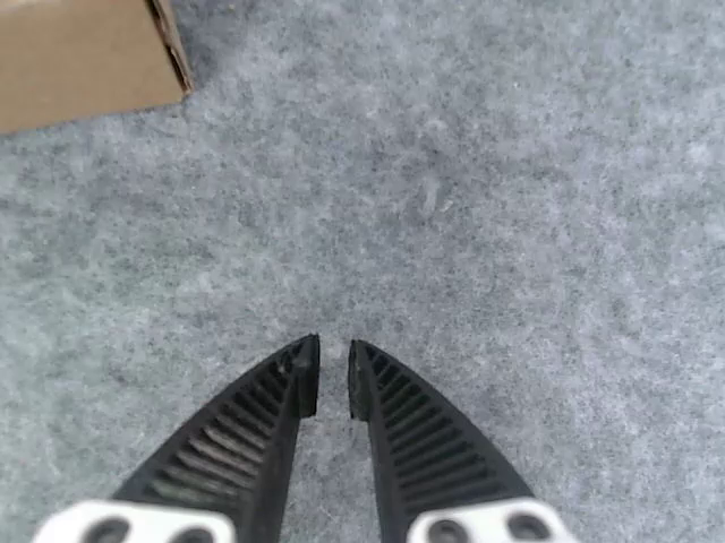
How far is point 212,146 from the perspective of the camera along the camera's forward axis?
0.198m

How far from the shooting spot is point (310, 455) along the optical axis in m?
0.195

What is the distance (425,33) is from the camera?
0.696ft

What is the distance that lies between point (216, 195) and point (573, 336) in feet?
0.504

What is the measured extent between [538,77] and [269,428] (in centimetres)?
18.7

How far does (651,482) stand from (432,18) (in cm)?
21.2

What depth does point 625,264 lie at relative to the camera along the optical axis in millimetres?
215

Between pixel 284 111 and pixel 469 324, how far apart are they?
0.369ft

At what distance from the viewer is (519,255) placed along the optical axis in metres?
0.210

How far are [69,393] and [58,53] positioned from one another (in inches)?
4.53

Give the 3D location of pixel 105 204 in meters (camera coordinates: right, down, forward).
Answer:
(-0.099, -0.026, 0.192)

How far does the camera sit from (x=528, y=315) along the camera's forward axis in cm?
20.9

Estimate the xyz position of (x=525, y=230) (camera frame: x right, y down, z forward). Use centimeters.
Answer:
(6.3, -1.8, 21.2)

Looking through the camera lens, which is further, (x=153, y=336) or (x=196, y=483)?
(x=153, y=336)

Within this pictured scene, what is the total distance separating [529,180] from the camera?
0.701ft

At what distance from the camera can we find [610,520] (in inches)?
8.12

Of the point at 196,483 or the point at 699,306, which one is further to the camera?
the point at 699,306

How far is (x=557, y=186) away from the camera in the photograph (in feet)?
0.705

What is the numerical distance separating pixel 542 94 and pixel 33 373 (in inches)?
8.91

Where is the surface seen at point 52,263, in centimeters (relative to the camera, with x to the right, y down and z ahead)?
(-11.7, -0.4, 18.8)
